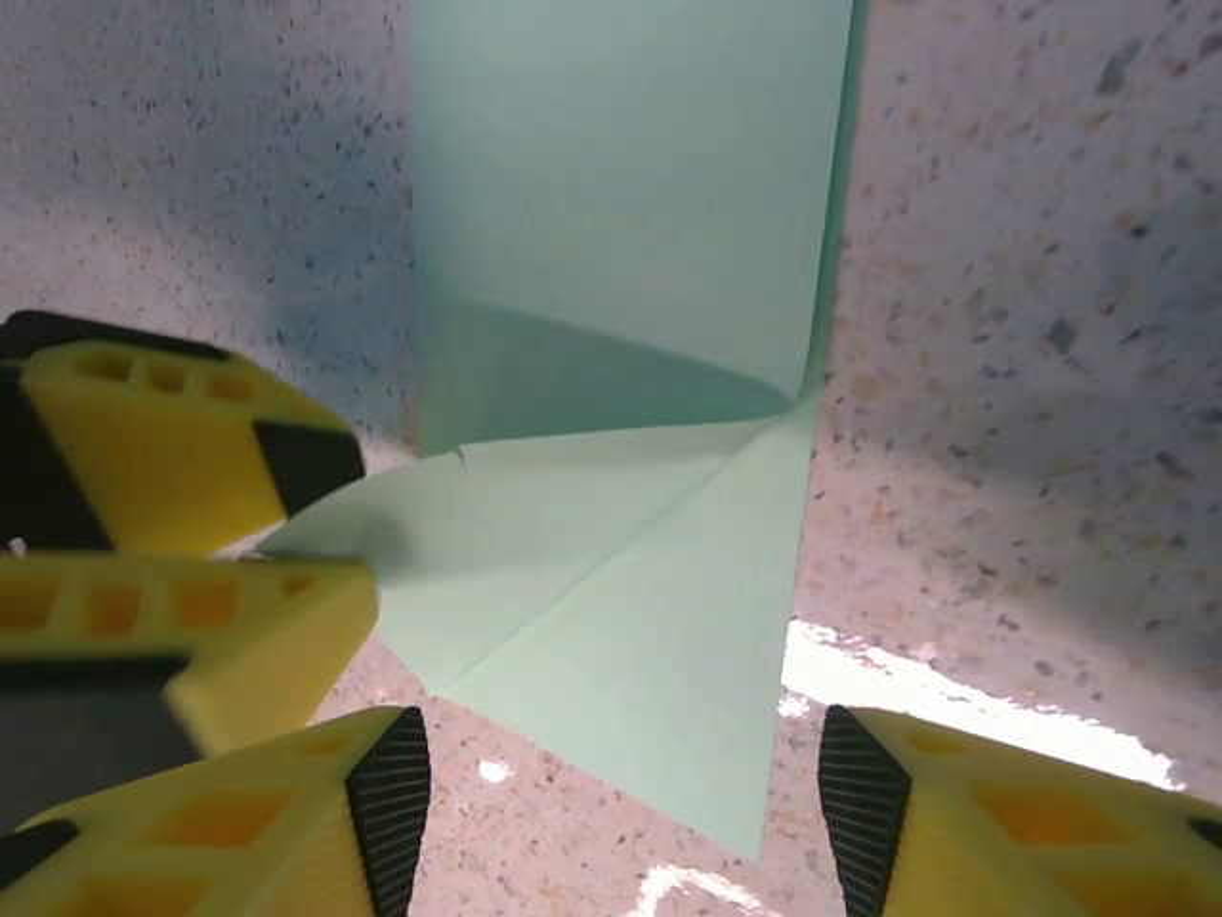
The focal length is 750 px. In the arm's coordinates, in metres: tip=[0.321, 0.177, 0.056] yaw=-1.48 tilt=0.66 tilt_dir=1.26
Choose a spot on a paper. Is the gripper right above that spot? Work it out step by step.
Paper: pixel (625, 182)
Where the gripper would land: (784, 614)
Offset right in the picture ≈ -0.032 m
Offset up in the picture ≈ 0.075 m
Picture right, in the arm's axes = (cos(yaw), sin(yaw)) = (cos(-1.48), sin(-1.48)) = (0.091, -0.996)
Picture up, in the arm's axes = (-sin(yaw), cos(yaw)) = (0.996, 0.091)
Move = offset right × picture right + offset up × picture up = -0.032 × (0.091, -0.996) + 0.075 × (0.996, 0.091) = (0.072, 0.039) m
Target = tip + move = (0.321, 0.177) + (0.072, 0.039) = (0.393, 0.216) m
Distance to move = √(0.072² + 0.039²) = 0.082 m
Lined up (within 0.02 m)? 0.082 ≥ 0.02, so no
